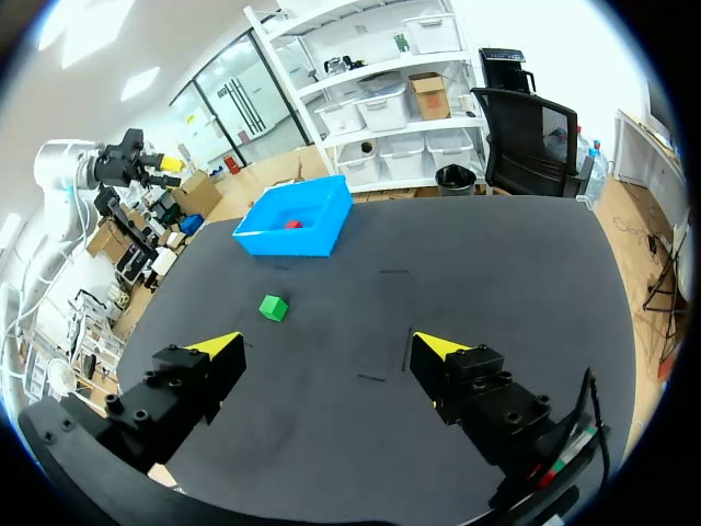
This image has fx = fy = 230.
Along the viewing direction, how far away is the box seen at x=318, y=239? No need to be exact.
Around 39 cm

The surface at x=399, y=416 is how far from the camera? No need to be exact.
Around 20 cm

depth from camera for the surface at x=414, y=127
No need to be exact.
Around 116 cm

